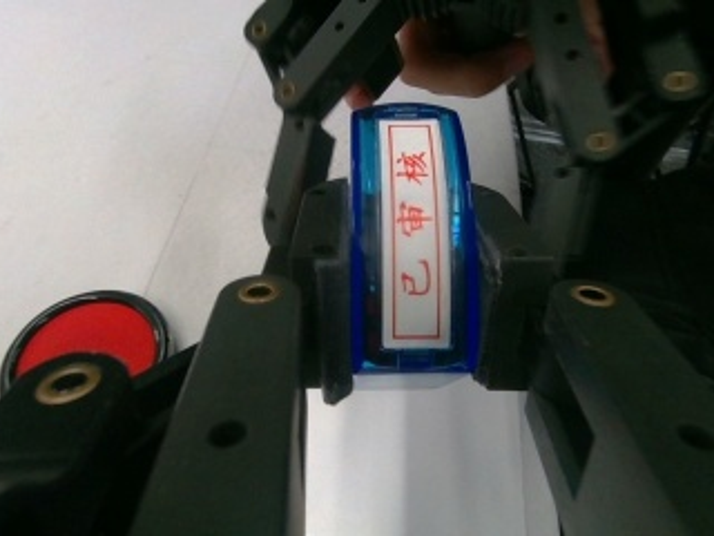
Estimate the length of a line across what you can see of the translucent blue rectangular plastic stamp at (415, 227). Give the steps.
Real size: about 5.9 cm
Edge pixels: (415, 106), (415, 371)
Size in the image = 371 - 106 = 265 px
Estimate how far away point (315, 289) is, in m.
0.09
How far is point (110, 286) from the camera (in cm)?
24.2
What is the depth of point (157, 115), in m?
0.32
